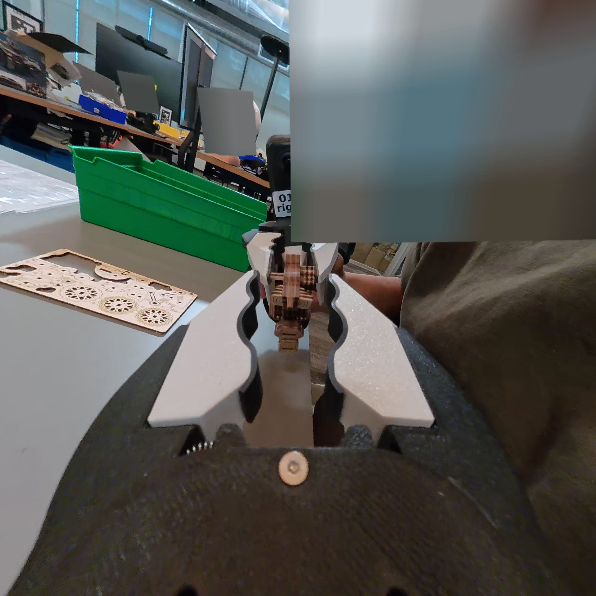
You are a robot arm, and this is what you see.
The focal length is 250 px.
Checking the cut wooden part sheet at column 97, row 290 against the small layered wooden model at column 291, row 290, the farther from the camera turns out to be the cut wooden part sheet.
The camera sees the green bin at column 161, row 206 at a depth of 385 millimeters.
Point column 104, row 395 appears at a camera distance of 179 millimeters.
